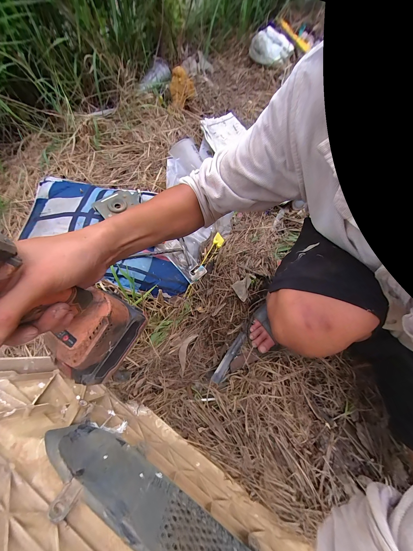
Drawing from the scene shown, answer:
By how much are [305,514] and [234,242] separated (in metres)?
0.637

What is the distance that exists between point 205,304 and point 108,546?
41.3 centimetres

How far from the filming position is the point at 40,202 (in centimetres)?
61.4

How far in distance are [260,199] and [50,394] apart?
0.545 metres

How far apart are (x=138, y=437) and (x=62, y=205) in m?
0.618

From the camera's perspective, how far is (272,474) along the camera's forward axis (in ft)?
1.435

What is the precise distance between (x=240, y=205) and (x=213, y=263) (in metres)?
0.287

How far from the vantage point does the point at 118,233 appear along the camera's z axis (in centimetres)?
23.3

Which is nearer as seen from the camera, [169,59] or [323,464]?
[323,464]

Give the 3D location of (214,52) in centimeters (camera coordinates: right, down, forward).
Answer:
(3.9, -112.8, 105.2)

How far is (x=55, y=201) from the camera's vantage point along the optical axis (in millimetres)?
598

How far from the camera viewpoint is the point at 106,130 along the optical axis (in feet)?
2.507

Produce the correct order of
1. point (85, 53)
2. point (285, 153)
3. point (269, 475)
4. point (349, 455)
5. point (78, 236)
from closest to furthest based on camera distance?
point (78, 236) < point (285, 153) < point (269, 475) < point (349, 455) < point (85, 53)

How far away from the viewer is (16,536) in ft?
0.765

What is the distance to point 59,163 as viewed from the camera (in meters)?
0.682

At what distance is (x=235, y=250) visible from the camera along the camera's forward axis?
0.638 metres

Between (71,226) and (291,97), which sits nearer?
(291,97)

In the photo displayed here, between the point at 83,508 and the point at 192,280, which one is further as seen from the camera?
the point at 192,280

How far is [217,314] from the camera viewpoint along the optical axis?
21.87 inches

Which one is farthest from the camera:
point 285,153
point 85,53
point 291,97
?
point 85,53

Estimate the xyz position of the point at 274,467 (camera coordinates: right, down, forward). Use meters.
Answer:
(0.145, 0.410, 0.444)

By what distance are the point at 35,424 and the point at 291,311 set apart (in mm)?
447

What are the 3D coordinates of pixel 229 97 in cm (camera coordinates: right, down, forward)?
(10.3, -78.6, 92.0)
